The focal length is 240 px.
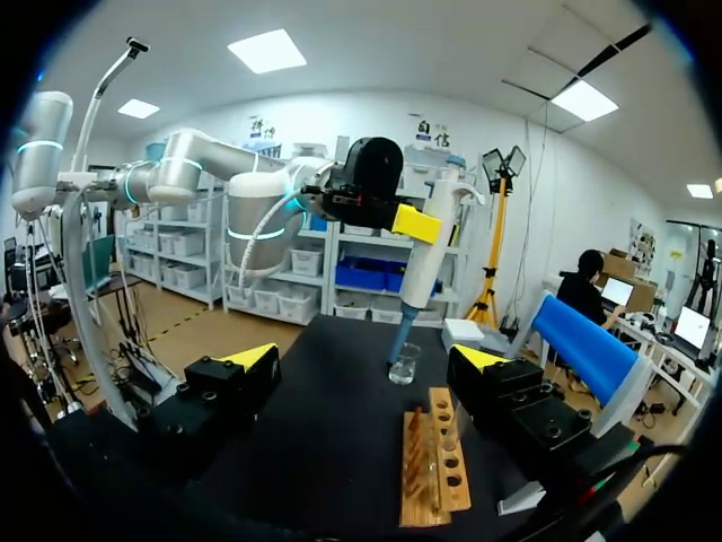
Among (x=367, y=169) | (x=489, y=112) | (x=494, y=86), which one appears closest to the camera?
(x=367, y=169)

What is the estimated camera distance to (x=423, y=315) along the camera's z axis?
2.15 m

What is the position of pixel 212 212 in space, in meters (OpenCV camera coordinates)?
(-1.681, -0.559, 2.183)

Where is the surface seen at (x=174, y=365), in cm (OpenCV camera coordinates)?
(-143.5, 75.9, 122.7)

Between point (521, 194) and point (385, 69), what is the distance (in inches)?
77.25

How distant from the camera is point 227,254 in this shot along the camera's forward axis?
2.14 meters

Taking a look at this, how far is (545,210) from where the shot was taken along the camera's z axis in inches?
85.56

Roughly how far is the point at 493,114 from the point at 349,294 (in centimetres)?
260.6

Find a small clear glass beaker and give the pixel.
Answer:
[404,364]

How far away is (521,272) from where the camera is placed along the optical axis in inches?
90.97

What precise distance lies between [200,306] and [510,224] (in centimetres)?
362.4

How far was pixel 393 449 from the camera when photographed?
30.7 cm

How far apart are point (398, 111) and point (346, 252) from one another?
5.479 feet

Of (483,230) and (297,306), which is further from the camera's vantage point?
(483,230)

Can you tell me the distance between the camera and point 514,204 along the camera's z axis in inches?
86.40

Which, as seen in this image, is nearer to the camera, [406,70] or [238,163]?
[238,163]

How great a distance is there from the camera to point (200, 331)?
178.3 centimetres

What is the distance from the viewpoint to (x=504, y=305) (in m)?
2.38
